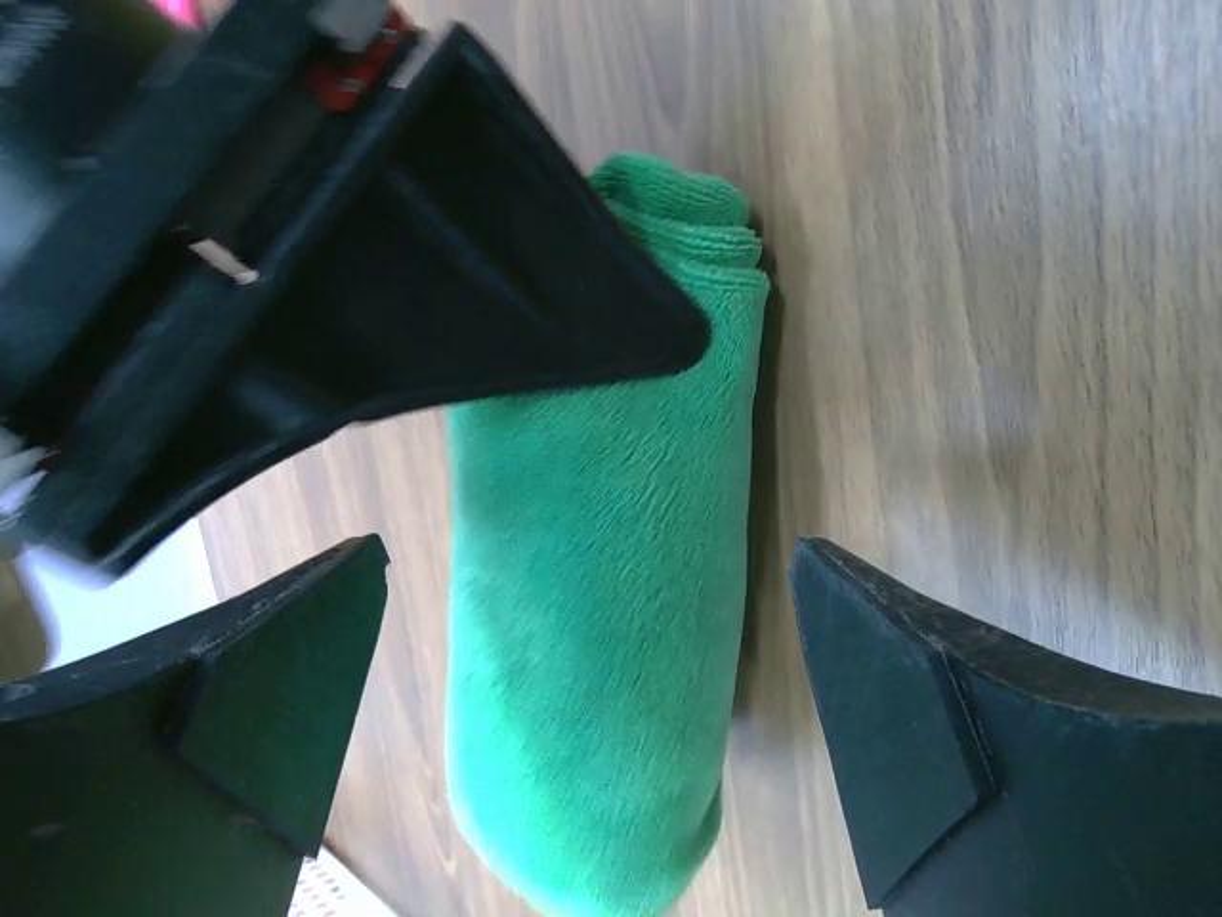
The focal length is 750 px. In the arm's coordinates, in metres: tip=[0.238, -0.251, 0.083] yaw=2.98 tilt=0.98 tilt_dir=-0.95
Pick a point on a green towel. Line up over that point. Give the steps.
Green towel: at (600, 583)
Going straight down, the gripper lands at: (638, 533)
Offset right in the image ≈ -0.004 m
Offset up in the image ≈ -0.010 m
Image right, in the arm's axes = (cos(yaw), sin(yaw)) = (cos(2.98), sin(2.98)) = (-0.987, 0.161)
Image up, in the arm's axes = (-sin(yaw), cos(yaw)) = (-0.161, -0.987)
Move = offset right × image right + offset up × image up = -0.004 × (-0.987, 0.161) + (-0.010) × (-0.161, -0.987) = (0.006, 0.009) m
Target = tip + move = (0.238, -0.251) + (0.006, 0.009) = (0.244, -0.242) m
Distance to move = √(0.006² + 0.009²) = 0.011 m
Lined up before the move (within 0.02 m)? 0.011 < 0.02, so yes
